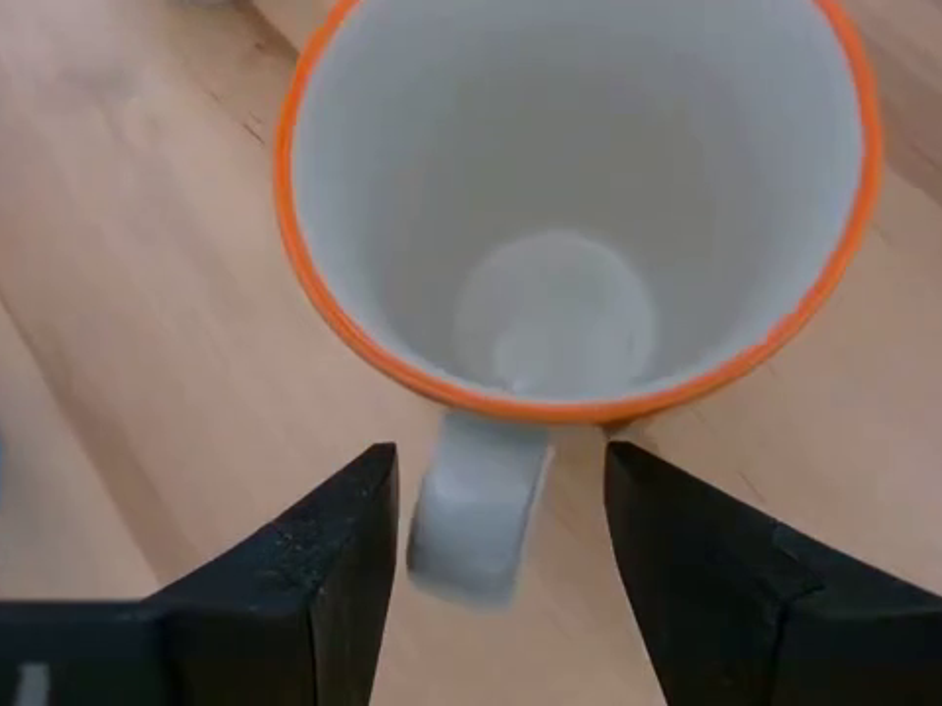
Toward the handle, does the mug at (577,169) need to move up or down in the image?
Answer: Down
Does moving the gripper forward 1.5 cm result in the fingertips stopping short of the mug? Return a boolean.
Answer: True
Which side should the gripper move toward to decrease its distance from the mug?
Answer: Right
